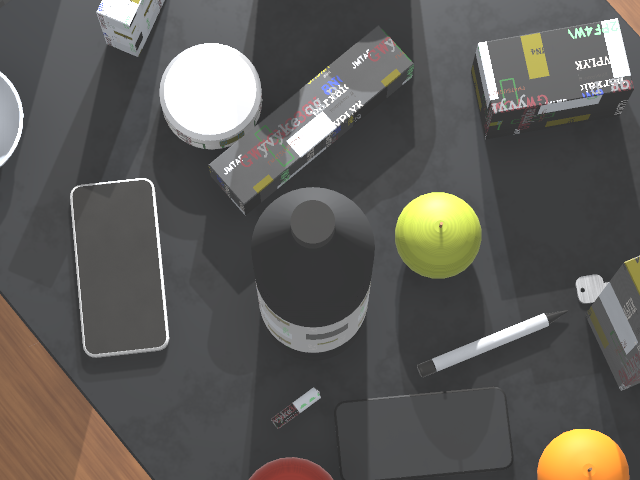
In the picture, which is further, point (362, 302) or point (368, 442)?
point (368, 442)

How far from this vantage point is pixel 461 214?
1536 mm

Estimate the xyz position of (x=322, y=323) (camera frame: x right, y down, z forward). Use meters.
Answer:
(0.002, 0.062, 1.407)

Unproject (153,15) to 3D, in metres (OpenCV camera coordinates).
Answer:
(-0.141, -0.191, 1.620)

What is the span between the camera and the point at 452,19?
1.64 m

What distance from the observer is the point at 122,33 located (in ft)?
5.18

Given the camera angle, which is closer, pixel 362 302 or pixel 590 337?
pixel 362 302

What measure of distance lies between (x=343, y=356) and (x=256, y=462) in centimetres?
11.3

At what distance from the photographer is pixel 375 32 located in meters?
1.59

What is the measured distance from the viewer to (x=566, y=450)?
1.49 meters

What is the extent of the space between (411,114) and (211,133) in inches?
6.82

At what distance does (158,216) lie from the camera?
159.8 cm

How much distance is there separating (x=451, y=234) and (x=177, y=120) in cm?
24.8

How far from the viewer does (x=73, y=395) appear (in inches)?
92.56

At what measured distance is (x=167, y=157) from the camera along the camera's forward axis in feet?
5.28

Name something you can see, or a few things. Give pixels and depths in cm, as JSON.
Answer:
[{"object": "bottle", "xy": [313, 271], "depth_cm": 131.4}, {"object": "box", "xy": [311, 120], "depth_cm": 157.7}]

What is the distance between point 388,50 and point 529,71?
0.12 m
